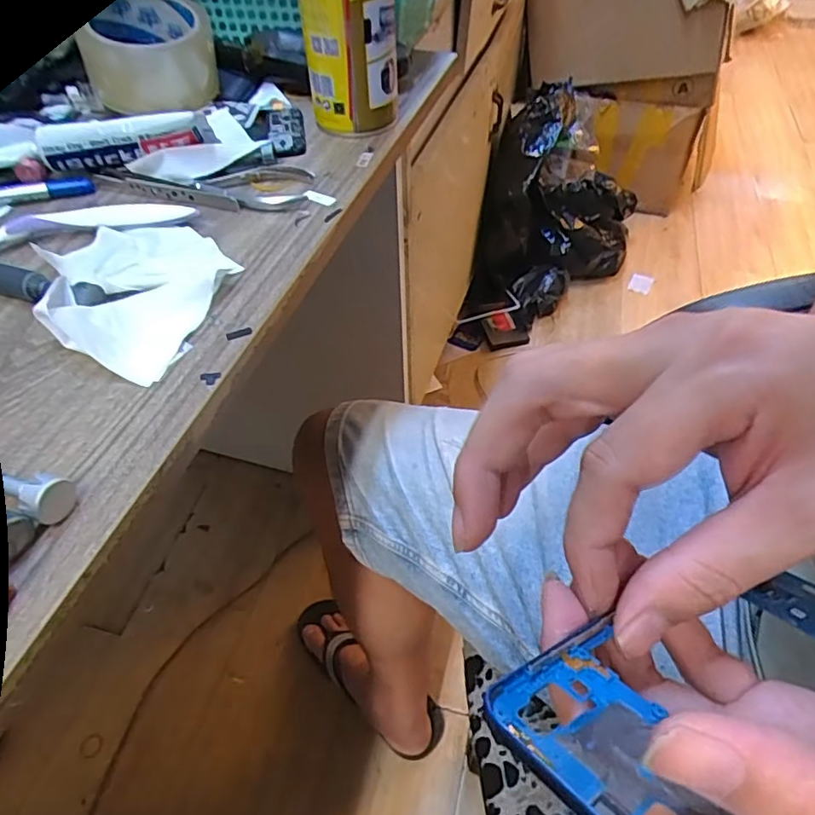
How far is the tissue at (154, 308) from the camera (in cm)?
32.7
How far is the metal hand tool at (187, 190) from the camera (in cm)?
40.2
